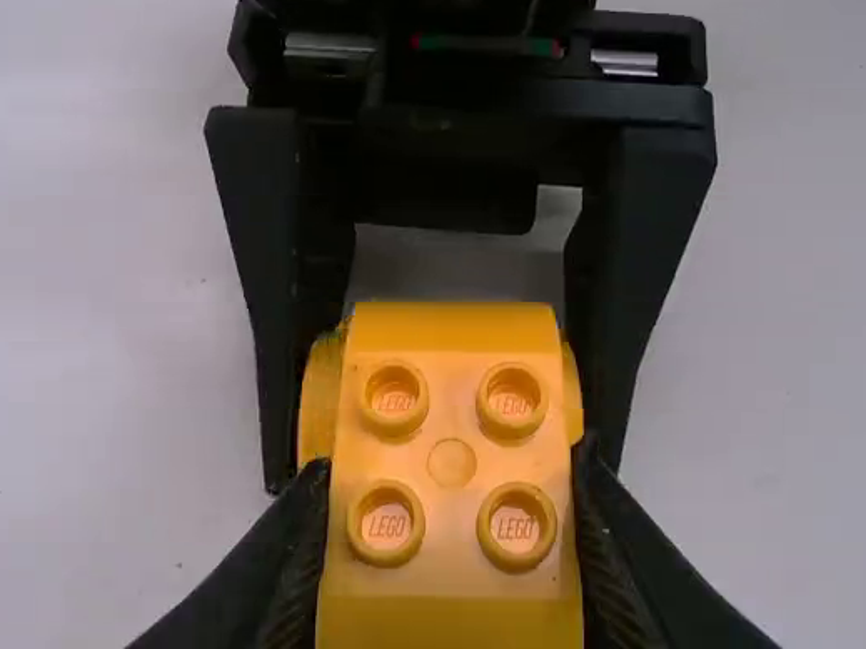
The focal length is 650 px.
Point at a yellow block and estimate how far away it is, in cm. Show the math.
Pixel: (459, 419)
Edge pixels: (332, 476), (569, 476)
Apparent size = 569 - 332 = 237 px
True size ≈ 3.2 cm
Distance = focal length × true size / apparent size = 650 × 3.2 / 237 = 8.8 cm
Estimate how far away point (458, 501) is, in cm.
8.5
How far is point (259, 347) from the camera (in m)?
0.131
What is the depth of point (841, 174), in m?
0.223
